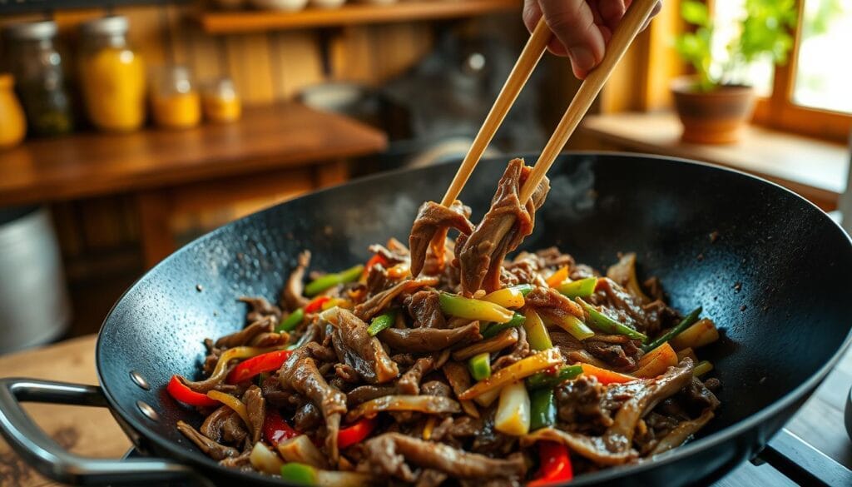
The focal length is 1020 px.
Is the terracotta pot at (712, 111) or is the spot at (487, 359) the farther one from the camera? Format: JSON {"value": "terracotta pot at (712, 111)"}
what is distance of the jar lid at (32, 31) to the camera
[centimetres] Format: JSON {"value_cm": 170.0}
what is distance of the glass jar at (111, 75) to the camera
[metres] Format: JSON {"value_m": 1.776}
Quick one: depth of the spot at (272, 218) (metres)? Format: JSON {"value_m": 1.109}
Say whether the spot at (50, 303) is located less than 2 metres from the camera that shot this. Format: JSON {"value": true}
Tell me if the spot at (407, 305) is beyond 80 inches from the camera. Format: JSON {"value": false}
